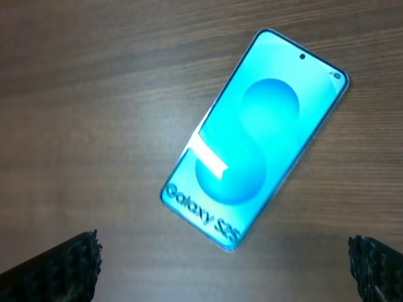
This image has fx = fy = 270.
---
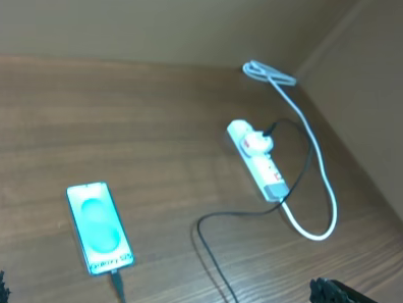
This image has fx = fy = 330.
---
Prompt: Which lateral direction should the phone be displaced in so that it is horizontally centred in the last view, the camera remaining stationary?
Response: right

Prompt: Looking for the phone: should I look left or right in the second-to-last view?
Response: right

